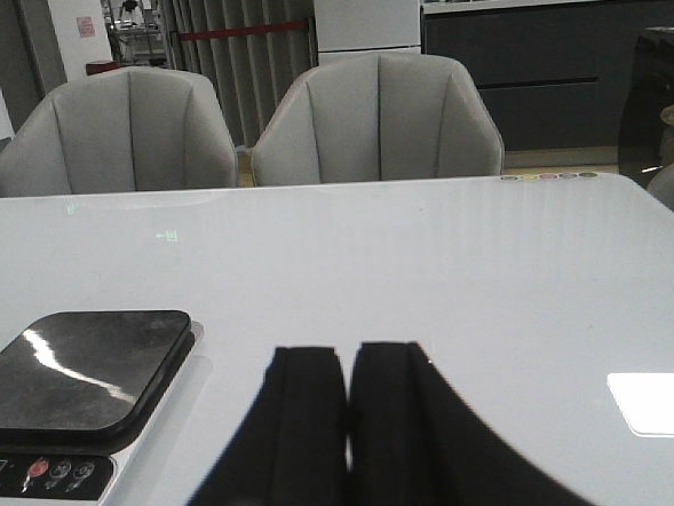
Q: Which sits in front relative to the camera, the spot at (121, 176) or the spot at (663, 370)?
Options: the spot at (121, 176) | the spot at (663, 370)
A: the spot at (663, 370)
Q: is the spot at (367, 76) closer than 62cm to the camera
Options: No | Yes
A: No
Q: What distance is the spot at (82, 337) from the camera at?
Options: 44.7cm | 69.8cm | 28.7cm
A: 44.7cm
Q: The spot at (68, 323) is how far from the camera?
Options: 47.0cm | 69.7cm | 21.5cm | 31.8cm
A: 47.0cm
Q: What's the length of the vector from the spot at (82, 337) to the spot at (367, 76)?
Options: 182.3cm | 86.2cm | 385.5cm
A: 86.2cm
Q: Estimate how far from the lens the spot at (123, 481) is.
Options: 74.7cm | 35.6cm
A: 35.6cm
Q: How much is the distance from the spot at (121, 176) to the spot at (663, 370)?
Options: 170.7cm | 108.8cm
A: 108.8cm
